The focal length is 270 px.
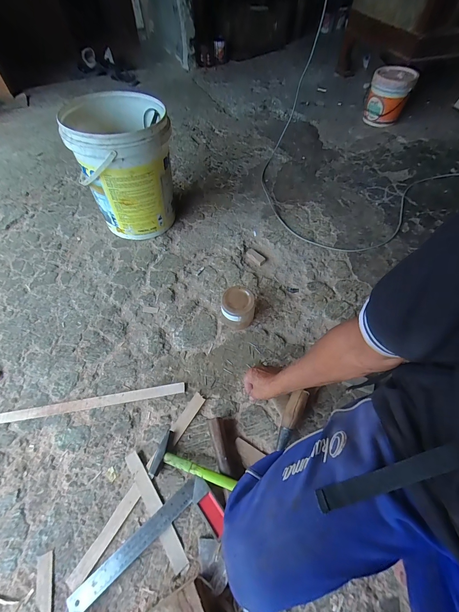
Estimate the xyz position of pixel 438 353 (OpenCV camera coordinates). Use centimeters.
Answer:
(21.6, 4.9, 27.7)

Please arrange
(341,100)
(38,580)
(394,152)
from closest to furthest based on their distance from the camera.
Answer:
(38,580) < (394,152) < (341,100)

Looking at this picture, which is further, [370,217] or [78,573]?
[370,217]

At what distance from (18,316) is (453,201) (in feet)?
5.26

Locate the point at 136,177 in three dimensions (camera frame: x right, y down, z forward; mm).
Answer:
(-278, -382, 797)

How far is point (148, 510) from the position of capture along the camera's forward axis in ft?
1.82

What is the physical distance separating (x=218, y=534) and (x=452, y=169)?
154.7 cm

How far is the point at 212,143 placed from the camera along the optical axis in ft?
4.42

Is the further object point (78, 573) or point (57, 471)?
point (57, 471)

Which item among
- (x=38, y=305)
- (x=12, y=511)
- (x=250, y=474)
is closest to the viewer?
(x=250, y=474)

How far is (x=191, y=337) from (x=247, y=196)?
25.93 inches

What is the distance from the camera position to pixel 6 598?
0.49 meters

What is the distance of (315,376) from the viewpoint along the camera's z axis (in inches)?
19.12

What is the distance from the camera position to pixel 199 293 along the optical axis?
0.86m

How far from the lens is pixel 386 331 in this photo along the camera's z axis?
304 mm

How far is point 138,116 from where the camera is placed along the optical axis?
35.55 inches

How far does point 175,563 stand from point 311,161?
1434 mm

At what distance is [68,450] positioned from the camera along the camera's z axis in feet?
2.05

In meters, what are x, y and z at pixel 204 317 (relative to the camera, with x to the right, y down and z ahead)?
(-0.076, 0.034, 0.810)

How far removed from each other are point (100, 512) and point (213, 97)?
6.403 ft

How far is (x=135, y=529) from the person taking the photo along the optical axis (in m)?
0.54

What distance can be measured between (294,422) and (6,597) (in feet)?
2.07
